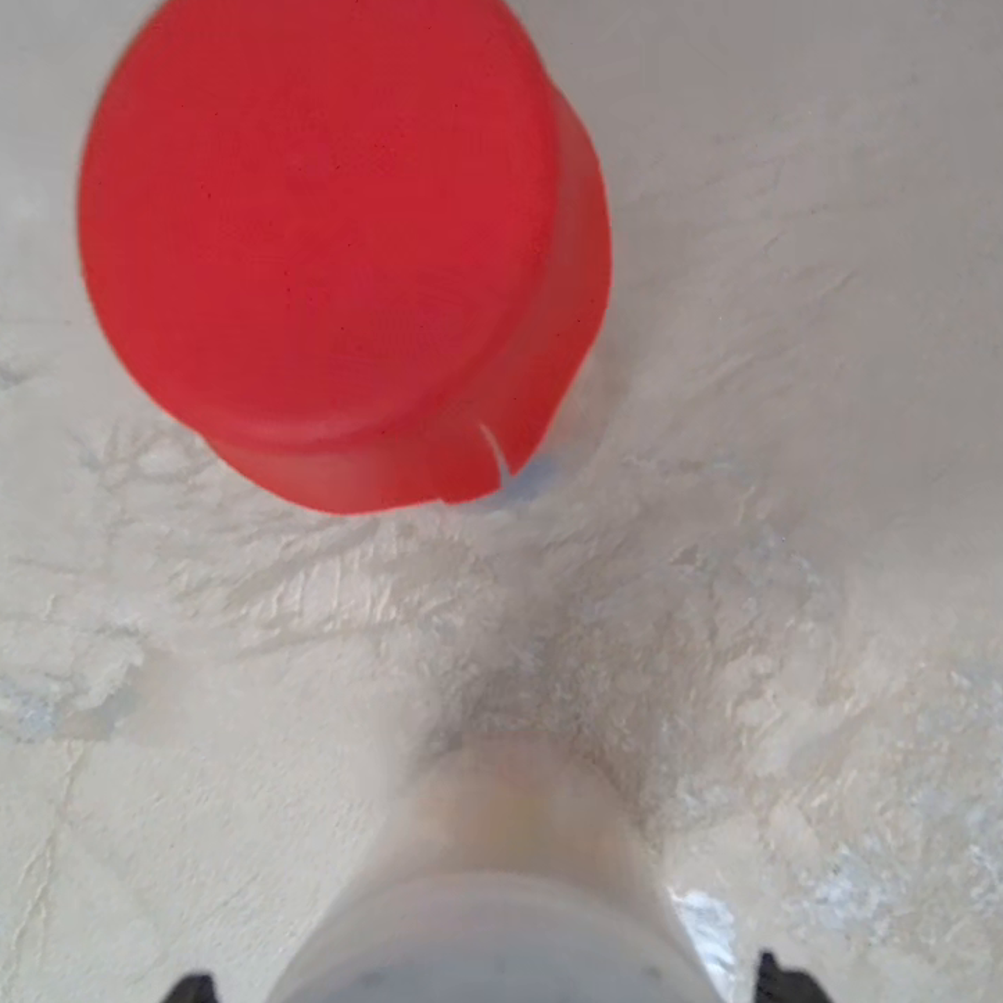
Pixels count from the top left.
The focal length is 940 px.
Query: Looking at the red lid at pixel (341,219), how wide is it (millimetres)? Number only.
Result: 75
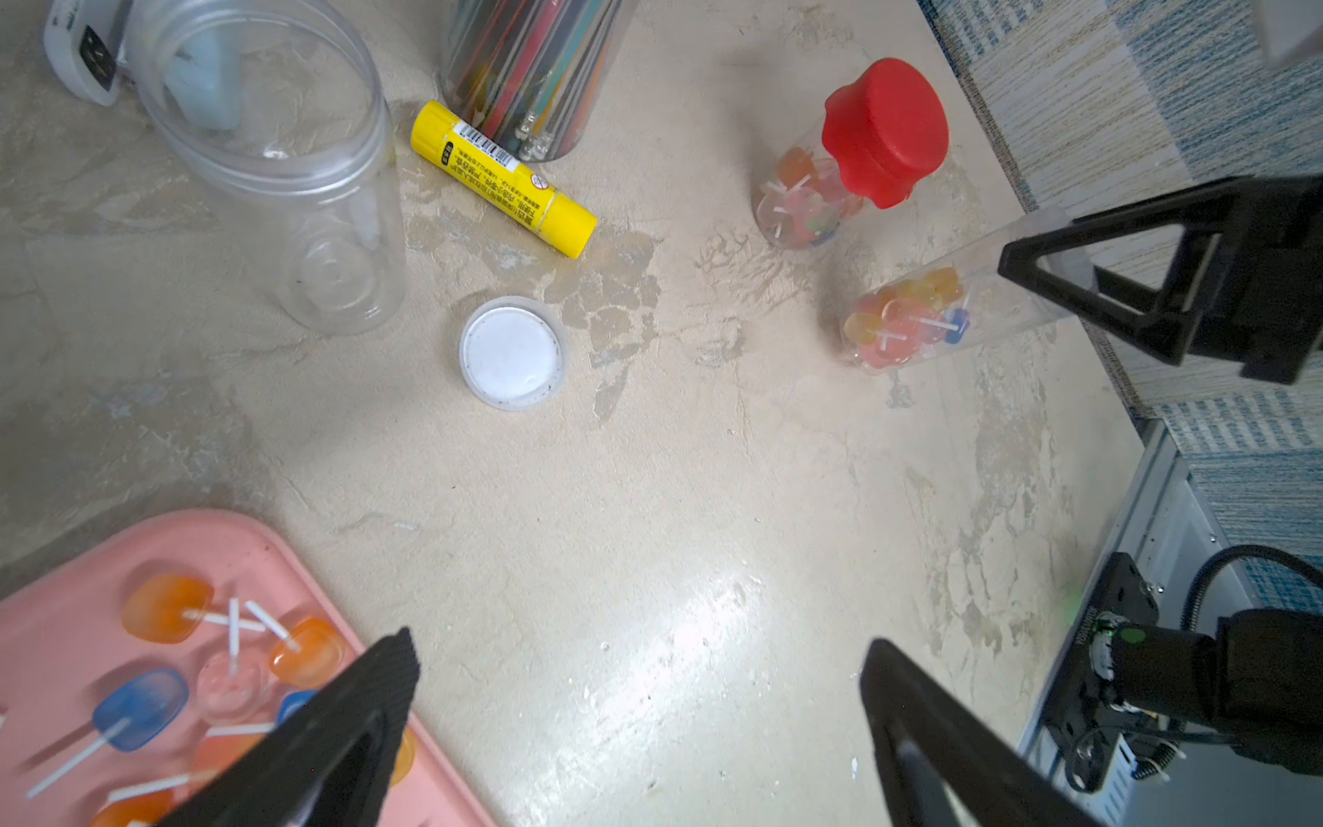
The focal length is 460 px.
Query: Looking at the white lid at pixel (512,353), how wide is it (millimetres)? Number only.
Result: 53
